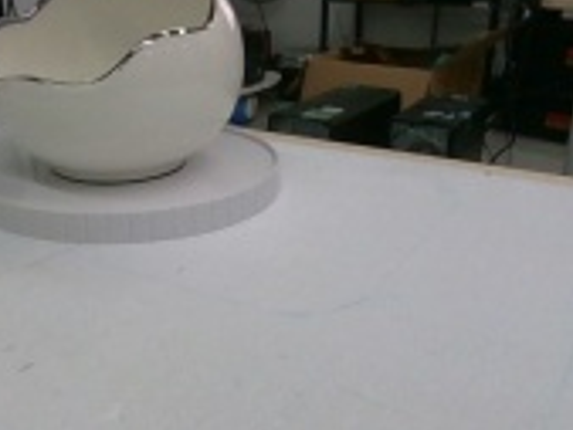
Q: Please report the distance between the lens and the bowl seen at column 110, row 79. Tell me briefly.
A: I'd say 12.6 inches.
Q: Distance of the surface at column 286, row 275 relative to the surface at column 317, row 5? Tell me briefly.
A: About 126.8 inches apart.
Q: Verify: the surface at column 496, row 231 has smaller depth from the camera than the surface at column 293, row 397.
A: Nope
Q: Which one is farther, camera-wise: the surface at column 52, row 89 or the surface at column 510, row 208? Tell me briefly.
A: The surface at column 510, row 208, I'd say.
